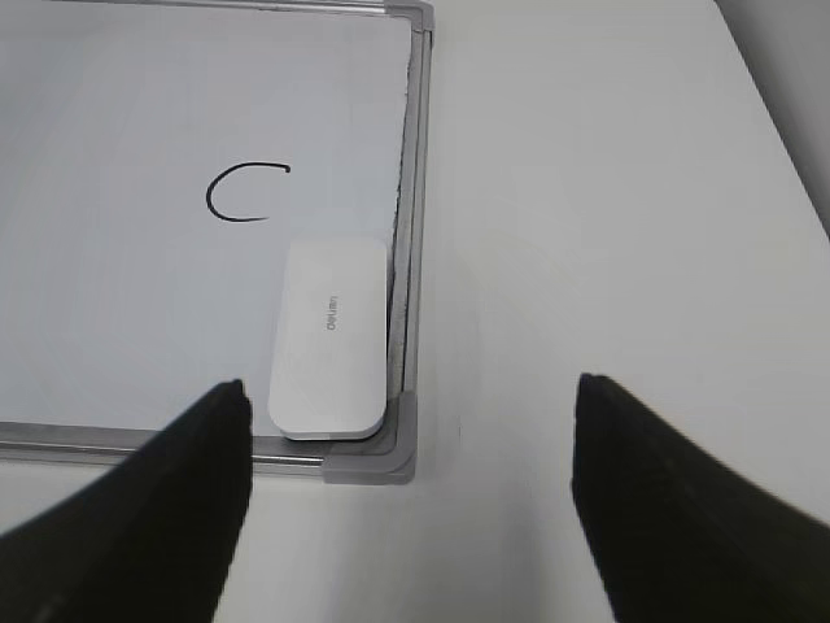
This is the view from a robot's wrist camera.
1. 20 inches forward along the gripper axis — would that still leave it short of the eraser at (330, 338)? Return JSON.
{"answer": false}
2. Can you see if the eraser at (330, 338) is left of the fingertips? Return JSON.
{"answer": true}
